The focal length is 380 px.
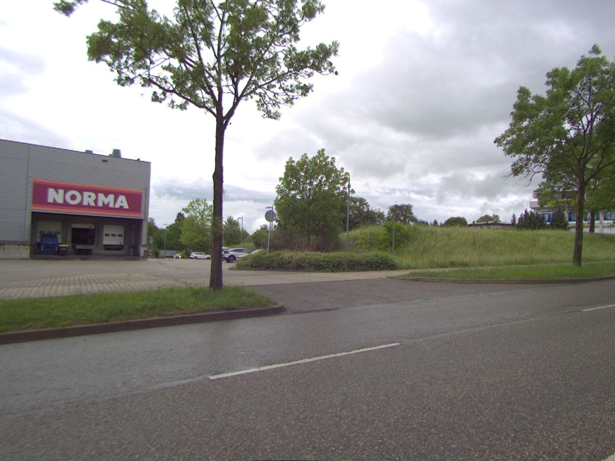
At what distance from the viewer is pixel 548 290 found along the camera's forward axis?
12.2 meters

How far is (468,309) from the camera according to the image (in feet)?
28.0

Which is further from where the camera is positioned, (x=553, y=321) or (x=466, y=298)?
(x=466, y=298)

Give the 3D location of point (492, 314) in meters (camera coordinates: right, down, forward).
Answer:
(3.77, 1.65, 7.90)

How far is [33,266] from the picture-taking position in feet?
58.6

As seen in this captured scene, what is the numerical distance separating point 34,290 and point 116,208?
141ft

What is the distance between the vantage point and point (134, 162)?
4958cm

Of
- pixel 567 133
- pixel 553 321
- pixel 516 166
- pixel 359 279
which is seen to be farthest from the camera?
pixel 516 166

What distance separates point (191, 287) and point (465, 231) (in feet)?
83.9

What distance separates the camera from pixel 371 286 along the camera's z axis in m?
11.8

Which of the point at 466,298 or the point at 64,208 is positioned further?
the point at 64,208

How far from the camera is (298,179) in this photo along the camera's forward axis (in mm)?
24230

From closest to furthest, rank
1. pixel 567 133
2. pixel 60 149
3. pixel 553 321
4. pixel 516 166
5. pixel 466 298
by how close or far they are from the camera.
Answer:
1. pixel 553 321
2. pixel 466 298
3. pixel 567 133
4. pixel 516 166
5. pixel 60 149

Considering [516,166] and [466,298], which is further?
[516,166]

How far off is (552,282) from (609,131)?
7.92 m

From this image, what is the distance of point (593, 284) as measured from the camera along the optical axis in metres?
13.7

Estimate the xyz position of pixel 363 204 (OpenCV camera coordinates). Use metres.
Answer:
(9.75, -4.41, 66.71)

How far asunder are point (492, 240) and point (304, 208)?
1622cm

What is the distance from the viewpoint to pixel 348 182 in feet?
76.0

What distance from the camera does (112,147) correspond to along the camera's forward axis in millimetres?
50208

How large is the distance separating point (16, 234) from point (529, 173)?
50.1 m

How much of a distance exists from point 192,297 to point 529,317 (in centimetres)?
697

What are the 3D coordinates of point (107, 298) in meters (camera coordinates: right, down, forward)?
(-4.05, 1.33, 7.49)
